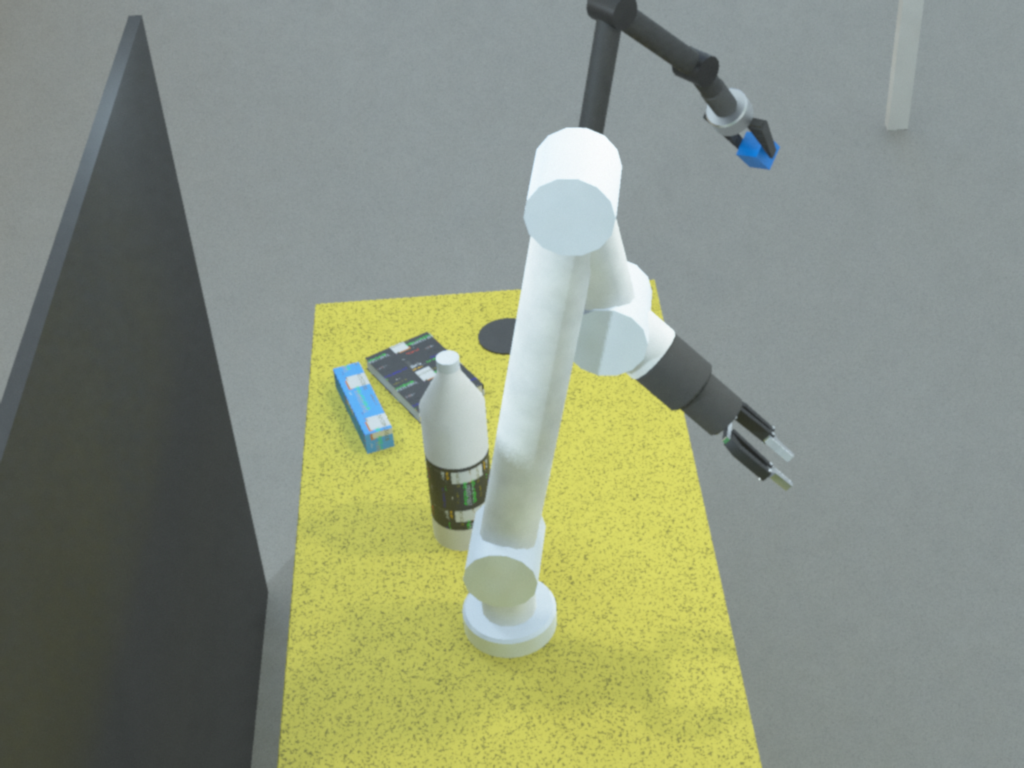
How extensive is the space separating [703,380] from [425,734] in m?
0.57

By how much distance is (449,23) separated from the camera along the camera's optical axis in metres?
5.06

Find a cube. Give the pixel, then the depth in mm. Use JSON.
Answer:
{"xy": [755, 153], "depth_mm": 2646}

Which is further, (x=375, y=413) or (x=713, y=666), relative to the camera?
(x=375, y=413)

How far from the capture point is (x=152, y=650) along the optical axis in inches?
81.14

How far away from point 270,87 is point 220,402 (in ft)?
7.55

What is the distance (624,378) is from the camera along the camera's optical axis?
95.15 inches

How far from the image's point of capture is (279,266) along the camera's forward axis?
13.080ft

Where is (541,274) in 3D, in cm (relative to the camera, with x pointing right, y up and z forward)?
(3.2, 11.7, 162.0)

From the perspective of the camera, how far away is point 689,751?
6.063 feet

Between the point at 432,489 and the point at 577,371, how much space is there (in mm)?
443

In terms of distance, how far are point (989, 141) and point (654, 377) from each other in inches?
114.40

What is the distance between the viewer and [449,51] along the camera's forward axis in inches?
193.03

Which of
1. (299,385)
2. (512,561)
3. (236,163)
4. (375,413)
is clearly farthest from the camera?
(236,163)

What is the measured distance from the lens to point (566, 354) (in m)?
1.69

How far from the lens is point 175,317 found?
2.37 meters

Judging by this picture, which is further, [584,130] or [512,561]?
[512,561]

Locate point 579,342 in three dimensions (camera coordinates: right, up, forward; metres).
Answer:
(0.076, 0.047, 1.711)
